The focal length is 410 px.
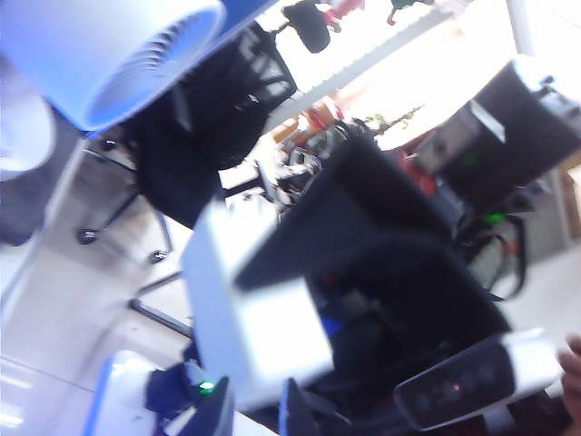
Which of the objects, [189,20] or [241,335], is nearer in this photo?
[241,335]

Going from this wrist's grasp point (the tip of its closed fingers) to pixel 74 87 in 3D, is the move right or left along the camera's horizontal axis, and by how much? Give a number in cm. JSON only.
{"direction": "left", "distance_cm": 18.9}

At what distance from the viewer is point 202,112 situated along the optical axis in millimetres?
1657

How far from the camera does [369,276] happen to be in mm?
193

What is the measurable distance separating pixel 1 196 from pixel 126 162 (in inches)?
52.29

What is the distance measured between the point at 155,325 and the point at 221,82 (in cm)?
100.9

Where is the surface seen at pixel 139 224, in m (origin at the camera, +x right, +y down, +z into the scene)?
(-0.683, 0.025, 1.776)

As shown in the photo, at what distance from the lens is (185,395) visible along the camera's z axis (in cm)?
51.0

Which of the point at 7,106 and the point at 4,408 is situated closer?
the point at 7,106

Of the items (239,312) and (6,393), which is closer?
(239,312)

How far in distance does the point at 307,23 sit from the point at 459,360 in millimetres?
1825

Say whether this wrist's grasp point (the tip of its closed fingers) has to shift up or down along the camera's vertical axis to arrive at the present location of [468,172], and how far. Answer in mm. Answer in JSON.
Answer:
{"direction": "up", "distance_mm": 62}

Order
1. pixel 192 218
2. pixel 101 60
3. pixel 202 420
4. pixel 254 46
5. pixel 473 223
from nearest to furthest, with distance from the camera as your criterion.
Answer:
pixel 202 420
pixel 473 223
pixel 101 60
pixel 192 218
pixel 254 46

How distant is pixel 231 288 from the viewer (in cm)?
14.1

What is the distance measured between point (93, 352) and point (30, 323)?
208 mm

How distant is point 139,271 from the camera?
5.392 feet

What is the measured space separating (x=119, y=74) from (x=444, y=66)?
2837mm

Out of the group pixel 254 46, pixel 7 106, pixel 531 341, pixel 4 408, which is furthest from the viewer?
pixel 254 46

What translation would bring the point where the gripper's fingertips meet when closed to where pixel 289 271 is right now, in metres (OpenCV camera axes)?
(0.006, -0.019, 0.056)

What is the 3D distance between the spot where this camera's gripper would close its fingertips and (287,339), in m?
0.043

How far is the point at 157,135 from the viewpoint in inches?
55.68

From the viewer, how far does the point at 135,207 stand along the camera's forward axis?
1.807 metres

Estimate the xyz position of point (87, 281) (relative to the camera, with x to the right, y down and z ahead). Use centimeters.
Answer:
(-71.8, 21.2, 141.2)

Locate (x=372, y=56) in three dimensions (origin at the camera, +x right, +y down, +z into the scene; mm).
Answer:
(420, -919, 2342)

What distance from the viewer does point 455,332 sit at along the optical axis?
0.193m

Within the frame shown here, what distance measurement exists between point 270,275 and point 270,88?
5.977ft

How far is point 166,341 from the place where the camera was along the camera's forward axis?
1583mm
